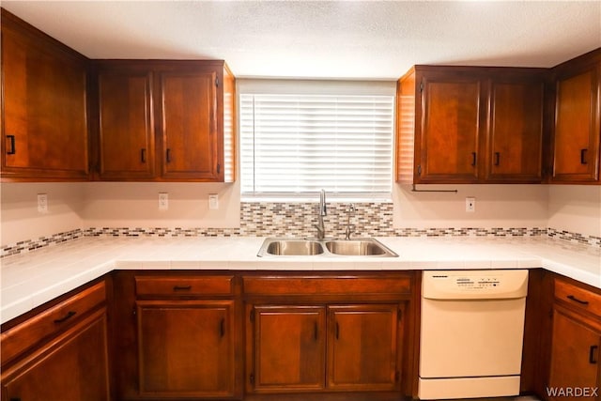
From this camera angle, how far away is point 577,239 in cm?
221

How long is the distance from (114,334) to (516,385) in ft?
7.89

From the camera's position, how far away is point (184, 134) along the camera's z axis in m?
2.04

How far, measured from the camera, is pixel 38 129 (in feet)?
5.30

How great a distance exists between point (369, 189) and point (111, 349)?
6.66ft

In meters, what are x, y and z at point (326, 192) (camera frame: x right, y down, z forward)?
(0.21, -0.06, 2.47)

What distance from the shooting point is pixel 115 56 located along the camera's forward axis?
1977 mm

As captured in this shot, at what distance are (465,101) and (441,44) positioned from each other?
51 cm

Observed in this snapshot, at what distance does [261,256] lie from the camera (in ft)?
5.90

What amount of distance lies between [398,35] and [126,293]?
2.09m

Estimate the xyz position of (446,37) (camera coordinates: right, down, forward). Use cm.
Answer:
(80, -90, 167)

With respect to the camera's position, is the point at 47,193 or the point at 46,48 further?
the point at 47,193

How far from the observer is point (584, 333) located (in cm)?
157

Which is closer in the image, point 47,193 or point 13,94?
point 13,94

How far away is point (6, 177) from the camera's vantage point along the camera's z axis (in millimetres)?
1453

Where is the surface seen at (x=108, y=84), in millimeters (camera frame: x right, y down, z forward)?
(-1275, -767, 2023)

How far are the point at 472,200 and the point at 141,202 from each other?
8.61ft

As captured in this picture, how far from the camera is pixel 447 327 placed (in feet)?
5.88

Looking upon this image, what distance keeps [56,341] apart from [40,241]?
0.91 meters

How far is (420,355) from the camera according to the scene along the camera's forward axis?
71.5 inches

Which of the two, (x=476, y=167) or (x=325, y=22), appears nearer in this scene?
(x=325, y=22)
